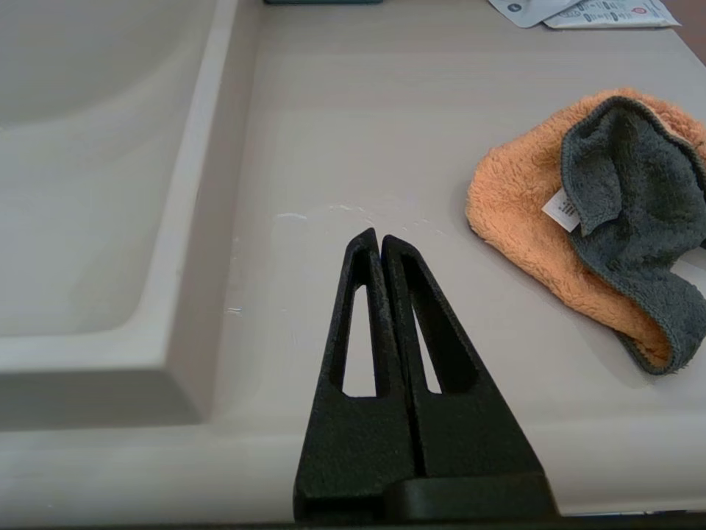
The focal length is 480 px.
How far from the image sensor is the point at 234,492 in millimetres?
199

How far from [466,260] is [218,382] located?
0.146 metres

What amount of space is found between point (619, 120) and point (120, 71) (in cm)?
35.4

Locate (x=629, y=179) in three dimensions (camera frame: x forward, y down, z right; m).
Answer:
(0.251, -0.045, 0.148)

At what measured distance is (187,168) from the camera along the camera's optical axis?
0.239 m

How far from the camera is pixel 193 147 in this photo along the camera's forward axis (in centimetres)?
24.7

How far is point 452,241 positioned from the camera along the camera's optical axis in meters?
0.269

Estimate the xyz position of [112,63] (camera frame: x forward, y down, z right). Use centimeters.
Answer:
(36.5, -15.8, -18.8)

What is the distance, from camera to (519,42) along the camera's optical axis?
365 mm

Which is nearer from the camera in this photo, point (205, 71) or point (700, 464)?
point (700, 464)

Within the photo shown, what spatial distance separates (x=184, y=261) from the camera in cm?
21.0

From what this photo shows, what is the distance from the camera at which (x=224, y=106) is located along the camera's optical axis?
0.926ft

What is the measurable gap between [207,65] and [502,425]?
0.278 metres

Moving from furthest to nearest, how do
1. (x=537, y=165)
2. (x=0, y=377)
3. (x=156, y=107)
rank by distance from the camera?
1. (x=156, y=107)
2. (x=537, y=165)
3. (x=0, y=377)

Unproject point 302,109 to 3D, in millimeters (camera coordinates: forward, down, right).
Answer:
(330, -109, -36)

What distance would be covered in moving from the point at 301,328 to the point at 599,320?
15.1 cm

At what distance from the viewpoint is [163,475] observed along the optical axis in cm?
20.3

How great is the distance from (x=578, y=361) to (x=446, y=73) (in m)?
0.225

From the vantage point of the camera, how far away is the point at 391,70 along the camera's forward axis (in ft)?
1.151

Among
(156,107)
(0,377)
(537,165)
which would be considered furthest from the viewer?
(156,107)

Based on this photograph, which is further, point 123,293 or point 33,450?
point 123,293

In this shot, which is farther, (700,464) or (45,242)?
(45,242)

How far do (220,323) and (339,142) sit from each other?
0.473 feet
